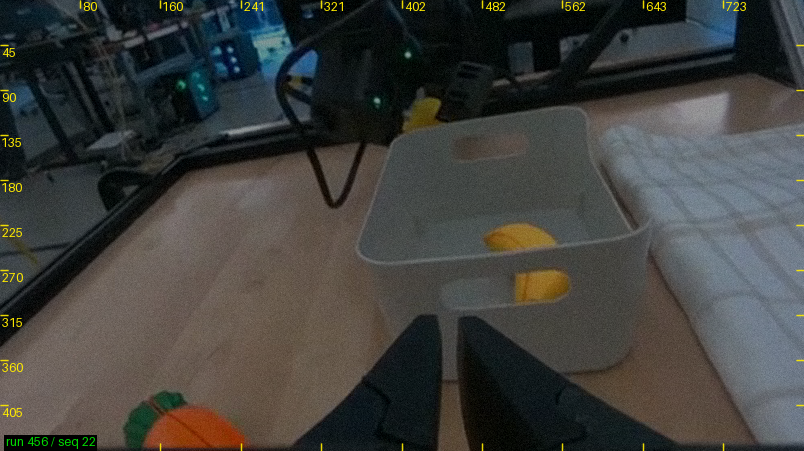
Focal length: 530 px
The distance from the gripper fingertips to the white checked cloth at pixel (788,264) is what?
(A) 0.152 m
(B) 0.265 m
B

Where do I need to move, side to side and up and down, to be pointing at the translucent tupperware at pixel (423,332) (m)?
0.007 m left and 0.009 m up.

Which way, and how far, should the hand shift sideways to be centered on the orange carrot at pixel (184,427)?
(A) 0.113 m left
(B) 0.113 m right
A

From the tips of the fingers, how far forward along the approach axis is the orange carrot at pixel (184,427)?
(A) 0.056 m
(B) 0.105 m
B

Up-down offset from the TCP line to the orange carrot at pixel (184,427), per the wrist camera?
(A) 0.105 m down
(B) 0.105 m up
A

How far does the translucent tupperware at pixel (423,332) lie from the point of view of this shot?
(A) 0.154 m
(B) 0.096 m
B

